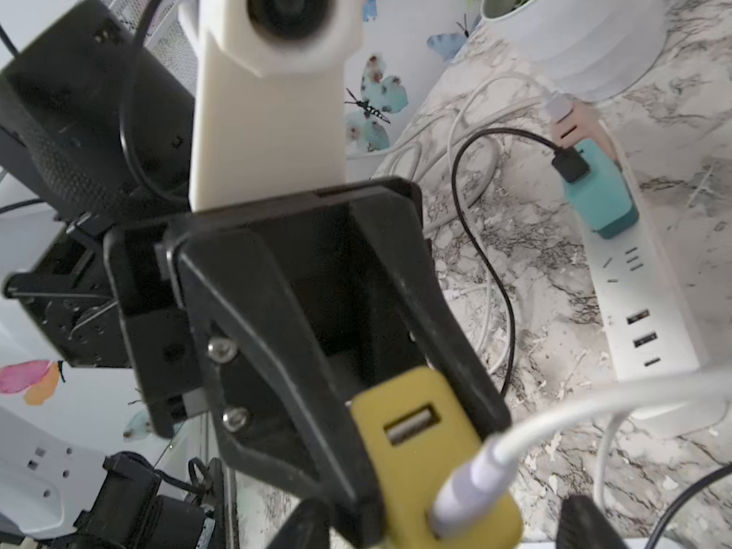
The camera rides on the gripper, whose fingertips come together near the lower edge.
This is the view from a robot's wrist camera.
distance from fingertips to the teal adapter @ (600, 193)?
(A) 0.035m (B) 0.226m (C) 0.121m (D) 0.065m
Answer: B
